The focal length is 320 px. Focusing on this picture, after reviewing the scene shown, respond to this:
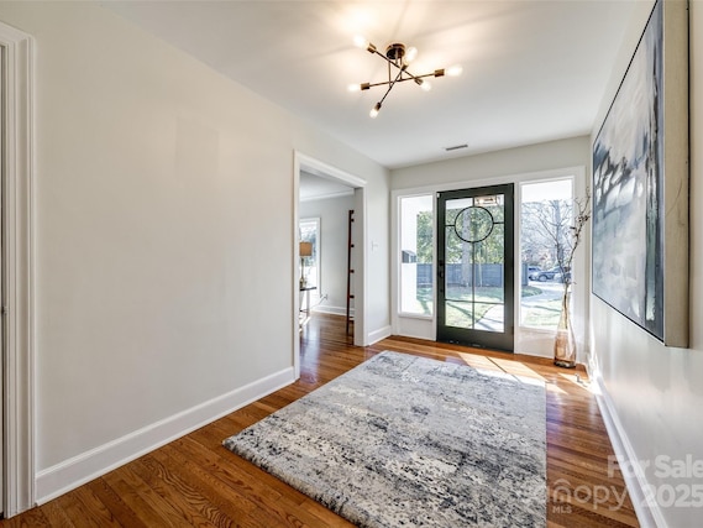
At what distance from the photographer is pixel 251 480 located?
171 cm

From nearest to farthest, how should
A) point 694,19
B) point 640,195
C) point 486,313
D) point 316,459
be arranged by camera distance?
point 694,19, point 640,195, point 316,459, point 486,313

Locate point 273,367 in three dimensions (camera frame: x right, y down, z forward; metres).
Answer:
(-0.71, 0.94, 2.83)

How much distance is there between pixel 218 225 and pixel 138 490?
64.7 inches

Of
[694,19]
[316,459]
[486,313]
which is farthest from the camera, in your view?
[486,313]

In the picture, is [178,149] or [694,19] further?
[178,149]

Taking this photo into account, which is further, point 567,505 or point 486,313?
point 486,313

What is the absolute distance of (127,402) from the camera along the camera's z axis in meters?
1.84

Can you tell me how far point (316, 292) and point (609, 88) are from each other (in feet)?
18.7

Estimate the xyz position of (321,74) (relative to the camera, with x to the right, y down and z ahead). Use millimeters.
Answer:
(-227, -1419, 2365)

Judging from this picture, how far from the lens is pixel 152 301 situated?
195 centimetres

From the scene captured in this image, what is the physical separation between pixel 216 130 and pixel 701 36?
2.47 m

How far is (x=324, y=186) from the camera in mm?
5806

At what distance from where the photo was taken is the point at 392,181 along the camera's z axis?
4.88m

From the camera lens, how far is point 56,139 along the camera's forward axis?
60.9 inches

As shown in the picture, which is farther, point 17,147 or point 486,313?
point 486,313

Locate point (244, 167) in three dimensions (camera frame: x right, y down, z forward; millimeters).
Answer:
(-870, -775, 2511)

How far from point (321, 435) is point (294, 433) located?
7.4 inches

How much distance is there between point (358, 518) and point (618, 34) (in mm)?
3072

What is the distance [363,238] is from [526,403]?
99.4 inches

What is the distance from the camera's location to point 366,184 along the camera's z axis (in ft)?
13.9

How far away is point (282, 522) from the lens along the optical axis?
4.76 ft

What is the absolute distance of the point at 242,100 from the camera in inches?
98.6
